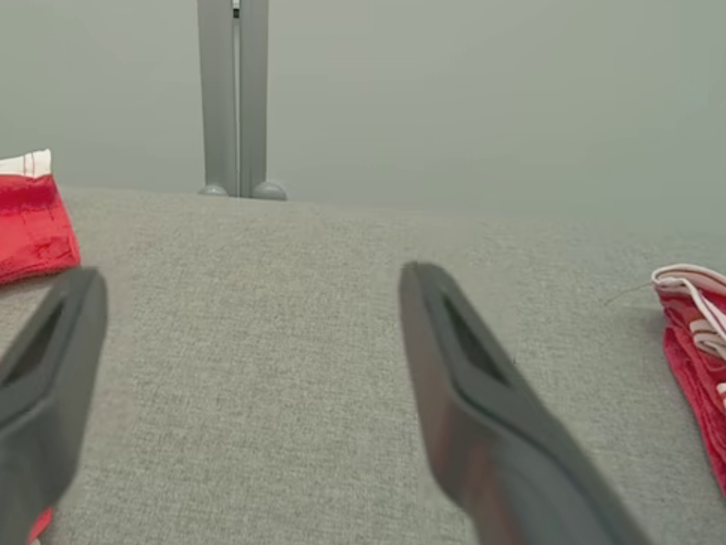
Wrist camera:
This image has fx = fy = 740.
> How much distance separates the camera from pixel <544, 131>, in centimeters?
81.7 cm
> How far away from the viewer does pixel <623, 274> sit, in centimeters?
45.0 cm
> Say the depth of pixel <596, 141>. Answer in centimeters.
82.2 cm
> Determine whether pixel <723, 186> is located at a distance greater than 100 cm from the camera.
no
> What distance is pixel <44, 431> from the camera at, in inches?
3.0 in
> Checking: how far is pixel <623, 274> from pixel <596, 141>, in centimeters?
40.8 cm
